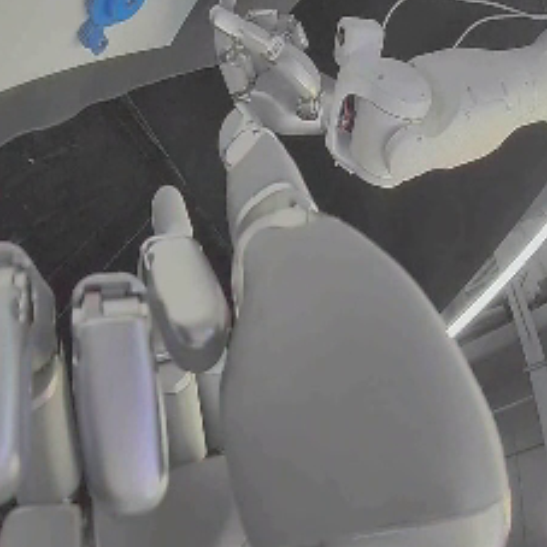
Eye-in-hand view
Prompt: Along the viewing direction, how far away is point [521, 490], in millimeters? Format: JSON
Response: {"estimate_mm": 2120}

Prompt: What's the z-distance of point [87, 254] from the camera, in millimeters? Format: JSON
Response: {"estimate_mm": 731}

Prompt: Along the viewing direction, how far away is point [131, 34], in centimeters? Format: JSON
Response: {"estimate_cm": 28.4}

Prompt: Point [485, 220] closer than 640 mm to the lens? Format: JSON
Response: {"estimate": false}

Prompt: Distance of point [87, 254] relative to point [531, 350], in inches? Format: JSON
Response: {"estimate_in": 114.1}

